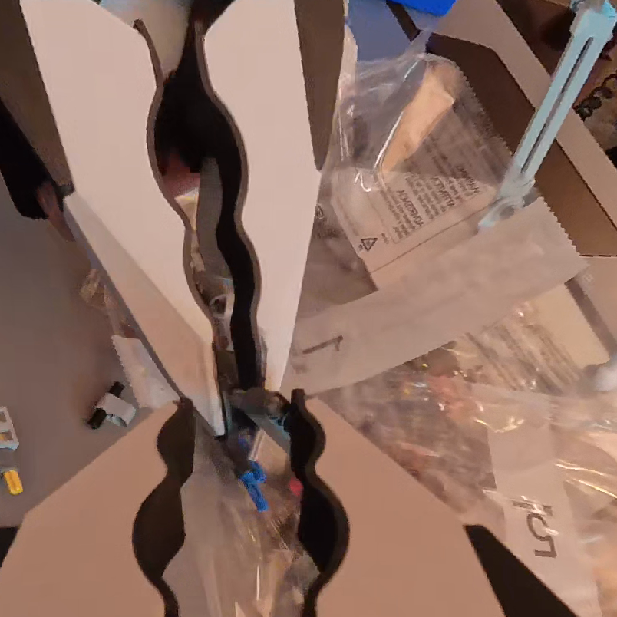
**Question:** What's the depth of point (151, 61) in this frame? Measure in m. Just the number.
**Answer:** 0.154

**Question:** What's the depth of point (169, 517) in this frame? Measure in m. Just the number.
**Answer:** 0.095

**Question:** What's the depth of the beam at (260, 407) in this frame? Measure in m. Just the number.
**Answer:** 0.149

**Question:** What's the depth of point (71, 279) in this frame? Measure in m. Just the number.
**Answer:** 0.282

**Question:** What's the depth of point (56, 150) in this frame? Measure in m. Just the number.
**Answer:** 0.142

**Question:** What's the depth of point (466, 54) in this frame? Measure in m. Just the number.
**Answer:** 0.642

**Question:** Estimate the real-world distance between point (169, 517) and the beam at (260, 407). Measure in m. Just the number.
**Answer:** 0.056

